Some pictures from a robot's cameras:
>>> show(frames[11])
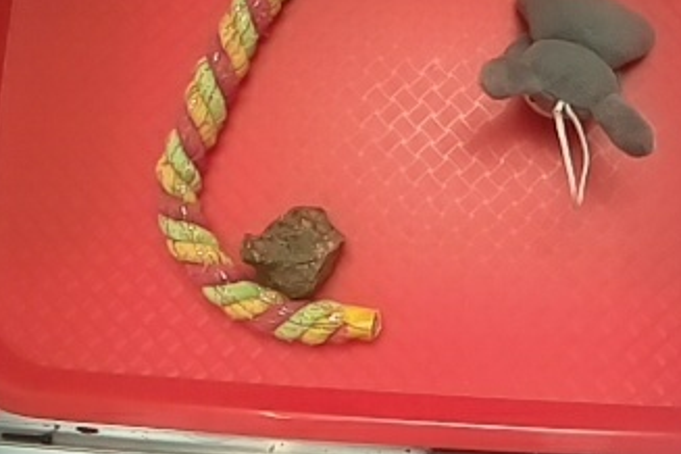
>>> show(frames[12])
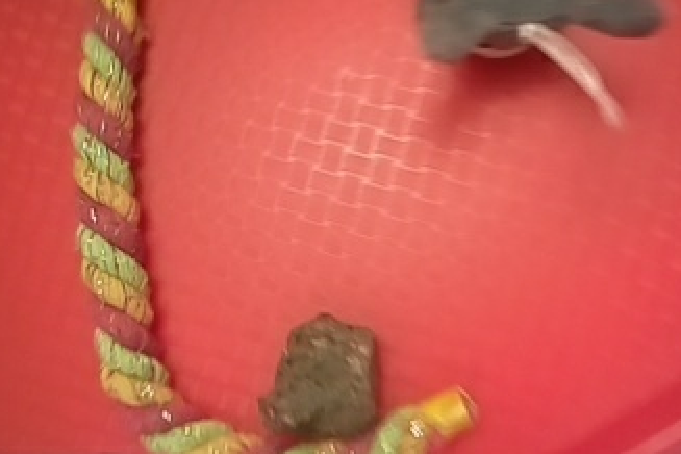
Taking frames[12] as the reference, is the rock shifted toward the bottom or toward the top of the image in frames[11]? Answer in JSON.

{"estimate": "toward the top"}

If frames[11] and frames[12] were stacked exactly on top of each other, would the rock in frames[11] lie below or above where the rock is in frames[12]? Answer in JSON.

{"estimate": "above"}

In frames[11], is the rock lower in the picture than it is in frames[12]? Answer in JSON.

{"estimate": "no"}

